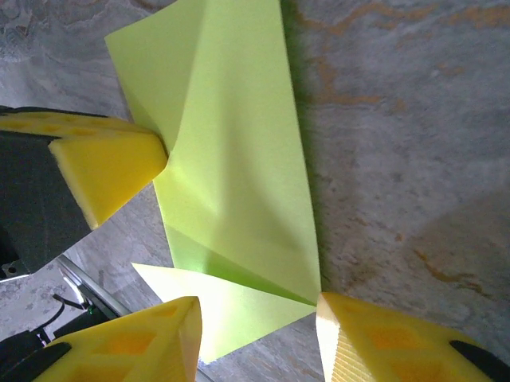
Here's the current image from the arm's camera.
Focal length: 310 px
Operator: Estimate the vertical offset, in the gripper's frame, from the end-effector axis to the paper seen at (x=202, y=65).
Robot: up: 6.6 centimeters
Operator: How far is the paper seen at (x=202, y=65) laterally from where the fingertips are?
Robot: left: 1.7 centimeters
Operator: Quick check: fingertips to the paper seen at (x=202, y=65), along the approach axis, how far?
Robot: 3.2 centimeters
